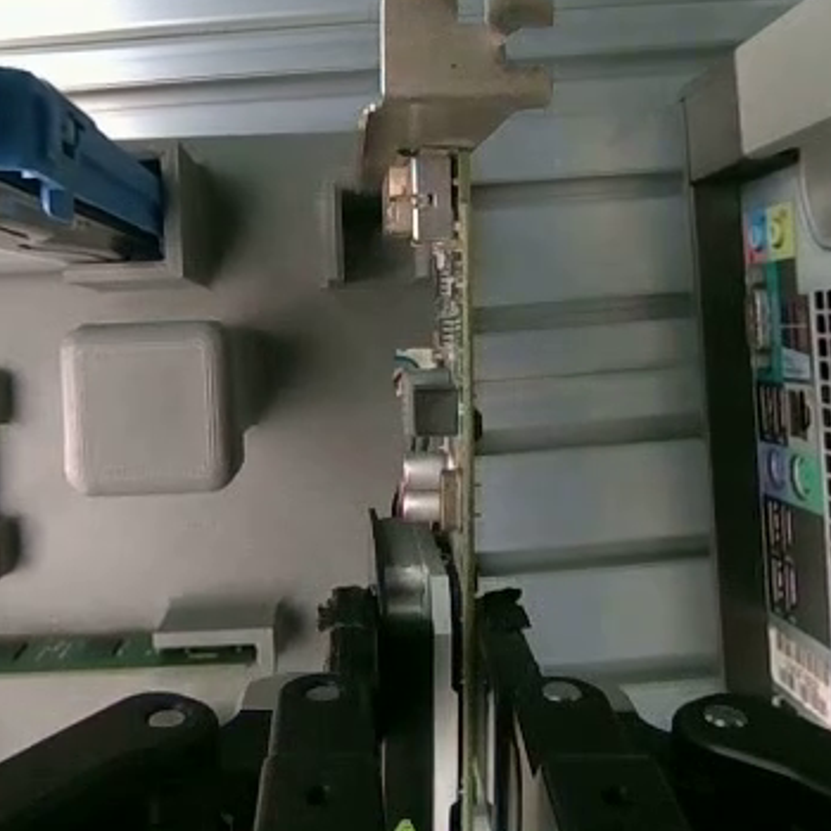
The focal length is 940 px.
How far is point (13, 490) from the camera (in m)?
0.30
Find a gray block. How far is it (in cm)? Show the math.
Position in the image: (148, 414)
Endpoints: (146, 323), (155, 491)
Apparent size = √((155 - 146)² + (491 - 323)²) = 168 px
True size ≈ 2.8 cm
Depth = focal length · true size / apparent size = 940 · 2.8 / 168 = 15.7 cm
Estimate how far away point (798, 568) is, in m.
0.27
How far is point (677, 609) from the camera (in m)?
0.30
